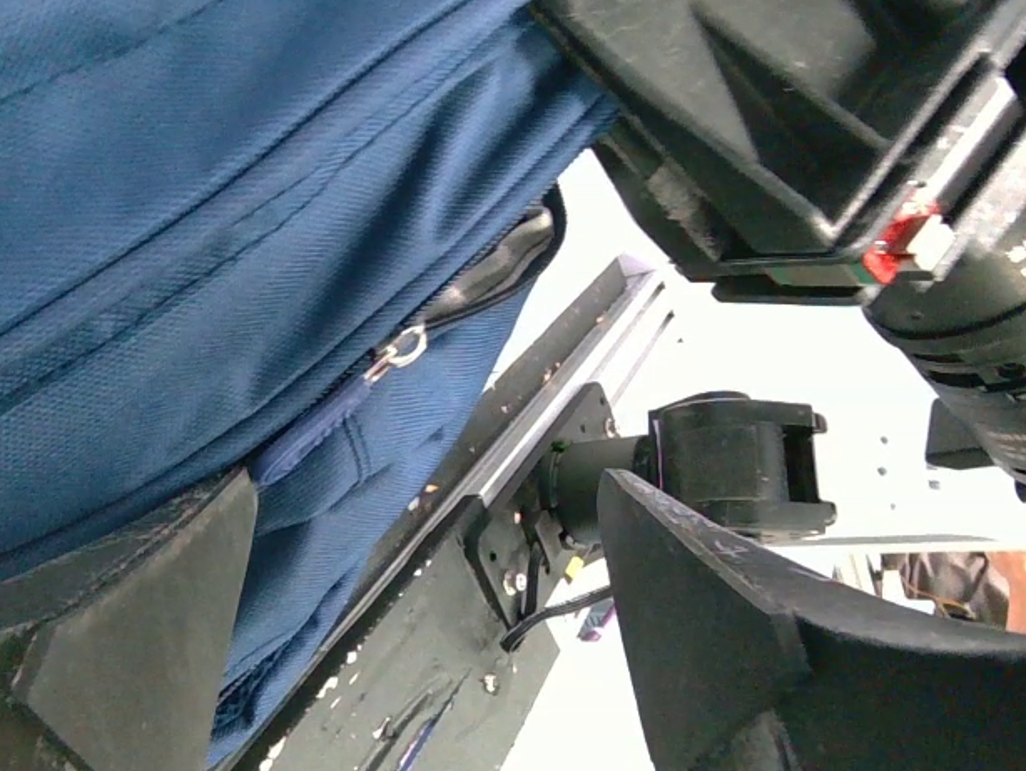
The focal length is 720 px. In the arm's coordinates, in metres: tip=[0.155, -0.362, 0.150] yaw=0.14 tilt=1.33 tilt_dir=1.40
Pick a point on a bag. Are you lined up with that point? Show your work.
Bag: at (101, 204)
Going straight down, the gripper lands at: (352, 496)
Error right in the picture ≈ -0.071 m
Error up in the picture ≈ 0.033 m
Picture right, in the arm's axes = (cos(yaw), sin(yaw)) = (cos(0.14), sin(0.14)) = (0.990, 0.140)
Picture up, in the arm's axes = (-sin(yaw), cos(yaw)) = (-0.140, 0.990)
Move = error right · picture right + error up · picture up = -0.071 · (0.990, 0.140) + 0.033 · (-0.140, 0.990) = (-0.075, 0.023) m
Target = tip + move = (0.155, -0.362) + (-0.075, 0.023) = (0.080, -0.339) m
Distance to move = √((-0.075)² + 0.023²) = 0.078 m
Lined up (within 0.02 m)? 0.078 ≥ 0.02, so no
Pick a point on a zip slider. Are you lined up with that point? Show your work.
Zip slider: at (405, 347)
Going straight down, the gripper lands at: (352, 496)
Error right in the picture ≈ -0.006 m (measured in the arm's xy plane; from this camera angle, the point appears right of the landing spot)
Error up in the picture ≈ 0.029 m
Picture right, in the arm's axes = (cos(yaw), sin(yaw)) = (cos(0.14), sin(0.14)) = (0.990, 0.140)
Picture up, in the arm's axes = (-sin(yaw), cos(yaw)) = (-0.140, 0.990)
Move = error right · picture right + error up · picture up = -0.006 · (0.990, 0.140) + 0.029 · (-0.140, 0.990) = (-0.010, 0.028) m
Target = tip + move = (0.155, -0.362) + (-0.010, 0.028) = (0.145, -0.334) m
Distance to move = √((-0.010)² + 0.028²) = 0.030 m
Lined up (within 0.02 m)? 0.030 ≥ 0.02, so no
